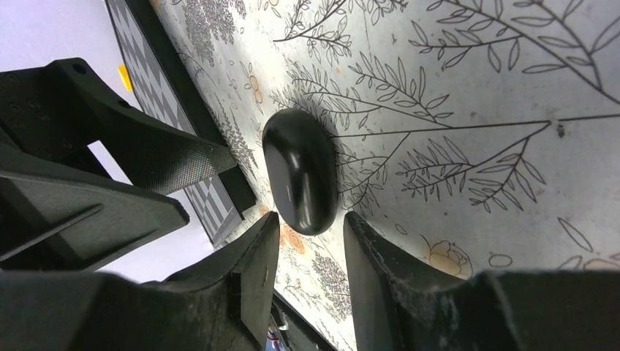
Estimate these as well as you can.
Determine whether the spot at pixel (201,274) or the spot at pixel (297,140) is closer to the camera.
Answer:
The spot at pixel (201,274)
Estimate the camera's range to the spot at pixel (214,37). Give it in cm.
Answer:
~20.2 centimetres
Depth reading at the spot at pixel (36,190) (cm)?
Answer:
~13.2 centimetres
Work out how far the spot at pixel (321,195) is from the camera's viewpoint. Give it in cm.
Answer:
~14.2 centimetres
